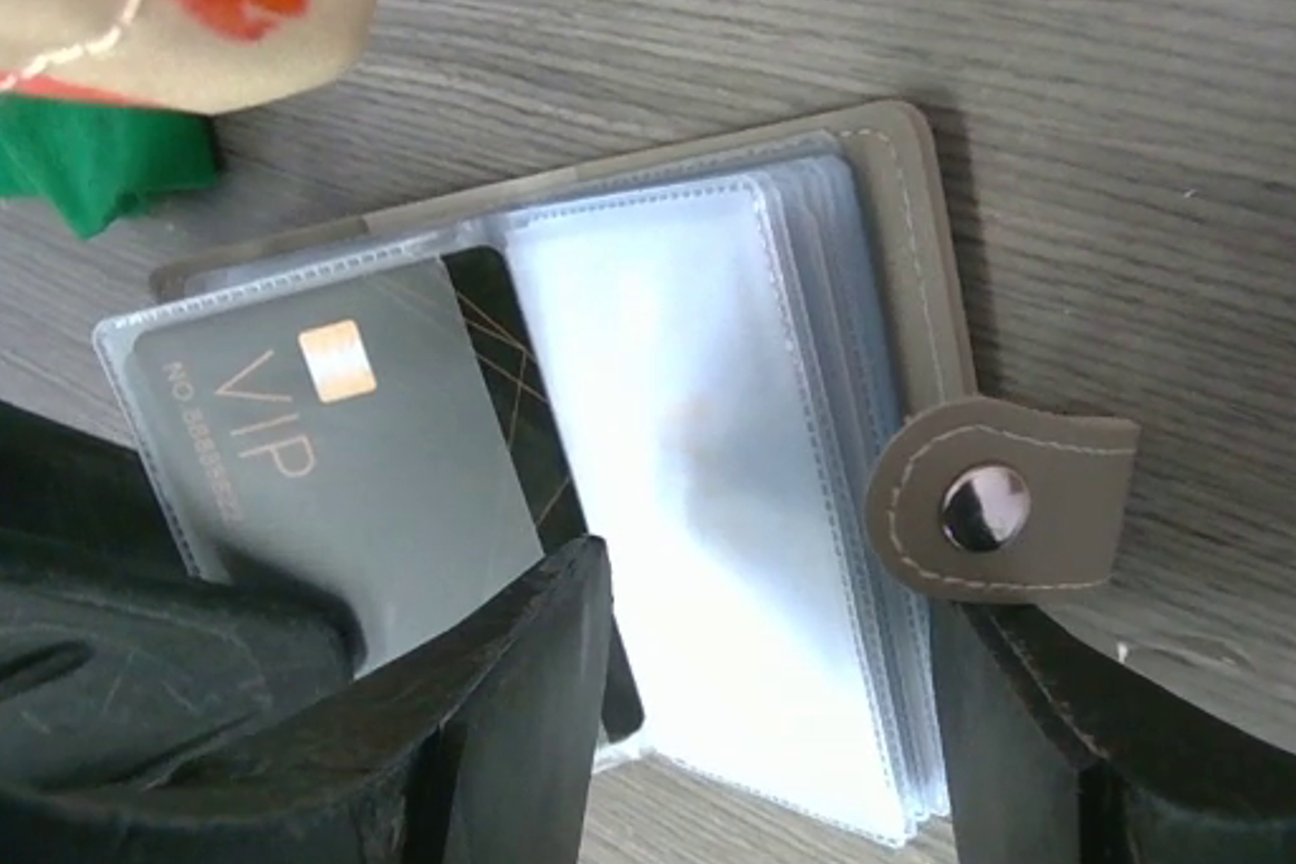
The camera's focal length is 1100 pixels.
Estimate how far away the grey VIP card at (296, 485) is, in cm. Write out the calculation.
Real span ≈ 4.9 cm
Opposite edges: (180, 527), (496, 413)
Span in the image = √((496 − 180)² + (527 − 413)²) = 336 px
Distance = focal length × real span ÷ span in the image = 1100 × 4.9 ÷ 336 = 16.0 cm
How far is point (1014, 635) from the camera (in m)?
0.109
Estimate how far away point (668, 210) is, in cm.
13.9
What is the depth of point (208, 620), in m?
0.156
